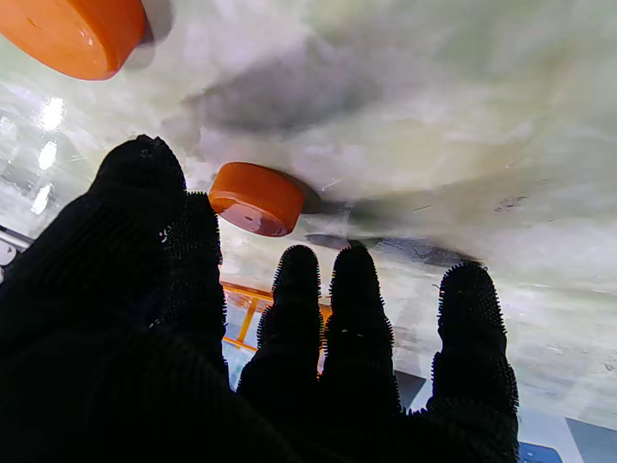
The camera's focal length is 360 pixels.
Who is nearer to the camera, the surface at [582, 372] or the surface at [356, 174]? The surface at [356, 174].
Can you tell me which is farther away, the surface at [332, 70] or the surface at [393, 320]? The surface at [393, 320].
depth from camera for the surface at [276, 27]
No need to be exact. 7 cm.
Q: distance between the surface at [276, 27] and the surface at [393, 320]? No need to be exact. 24 cm.
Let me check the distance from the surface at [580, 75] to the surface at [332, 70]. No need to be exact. 4 cm.
